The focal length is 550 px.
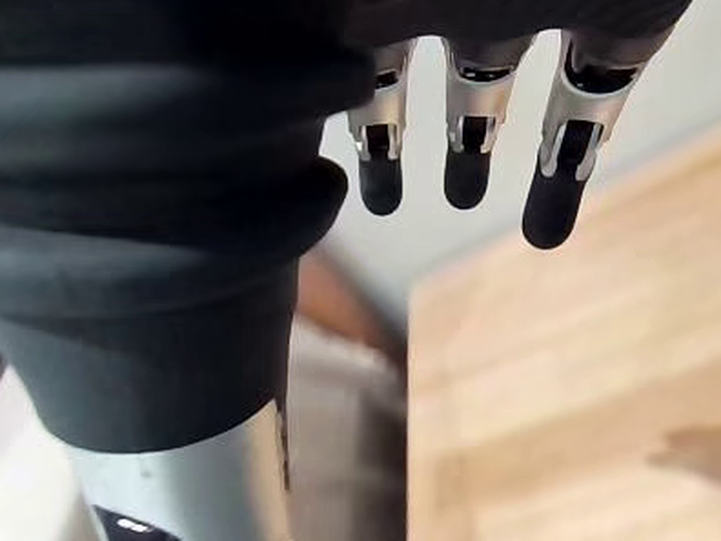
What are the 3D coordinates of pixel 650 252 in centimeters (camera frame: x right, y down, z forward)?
(20.4, -1.3, 37.7)

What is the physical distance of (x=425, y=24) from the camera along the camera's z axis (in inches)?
3.05

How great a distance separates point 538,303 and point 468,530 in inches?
6.95

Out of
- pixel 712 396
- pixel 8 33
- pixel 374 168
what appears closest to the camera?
pixel 8 33

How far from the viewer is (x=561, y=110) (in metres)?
0.133

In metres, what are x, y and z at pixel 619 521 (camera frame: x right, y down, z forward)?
(0.139, 0.134, 0.275)

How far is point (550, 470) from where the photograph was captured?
1.049 ft

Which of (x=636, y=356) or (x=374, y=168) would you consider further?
(x=636, y=356)

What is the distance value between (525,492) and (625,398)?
0.084m

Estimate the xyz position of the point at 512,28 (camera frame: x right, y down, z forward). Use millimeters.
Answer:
(22, -35, 82)

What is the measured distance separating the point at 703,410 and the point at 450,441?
0.529ft

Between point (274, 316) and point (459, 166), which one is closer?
point (274, 316)

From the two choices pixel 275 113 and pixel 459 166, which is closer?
pixel 275 113

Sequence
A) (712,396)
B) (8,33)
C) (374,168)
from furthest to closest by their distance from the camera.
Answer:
(712,396), (374,168), (8,33)

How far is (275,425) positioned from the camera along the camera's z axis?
0.069m

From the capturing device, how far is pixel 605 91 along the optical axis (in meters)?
0.121

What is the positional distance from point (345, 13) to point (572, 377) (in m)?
0.343

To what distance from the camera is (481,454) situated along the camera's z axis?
35.7 centimetres

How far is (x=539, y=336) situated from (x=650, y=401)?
0.319 feet

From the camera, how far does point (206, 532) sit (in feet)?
0.208

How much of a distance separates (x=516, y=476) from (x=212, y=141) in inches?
13.20

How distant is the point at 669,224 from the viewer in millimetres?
381

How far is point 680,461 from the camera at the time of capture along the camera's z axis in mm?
275
